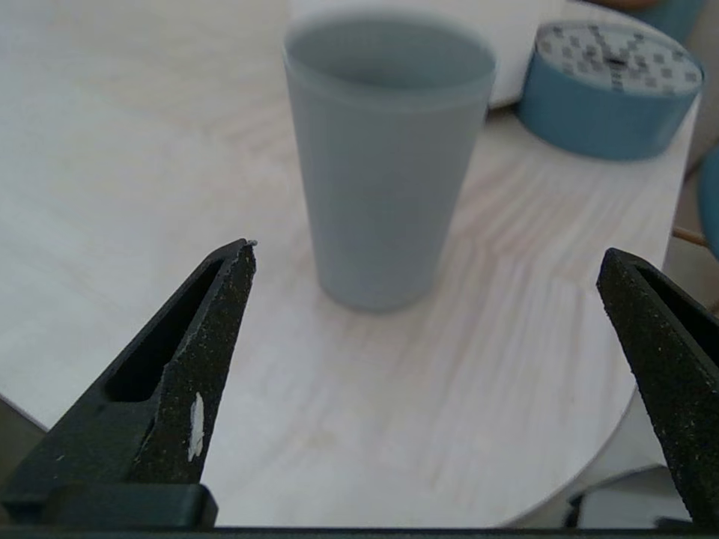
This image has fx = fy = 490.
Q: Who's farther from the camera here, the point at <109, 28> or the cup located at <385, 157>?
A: That's the point at <109, 28>.
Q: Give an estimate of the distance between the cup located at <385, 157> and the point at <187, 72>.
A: Somewhere around 35.7cm.
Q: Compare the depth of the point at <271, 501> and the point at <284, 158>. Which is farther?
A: That would be the point at <284, 158>.
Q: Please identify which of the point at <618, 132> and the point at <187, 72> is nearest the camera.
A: The point at <618, 132> is nearer the lens.
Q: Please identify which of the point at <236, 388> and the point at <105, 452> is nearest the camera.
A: the point at <105, 452>
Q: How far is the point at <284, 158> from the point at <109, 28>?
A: Approximately 31.5cm.
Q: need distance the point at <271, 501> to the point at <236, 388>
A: Just about 5.5cm.
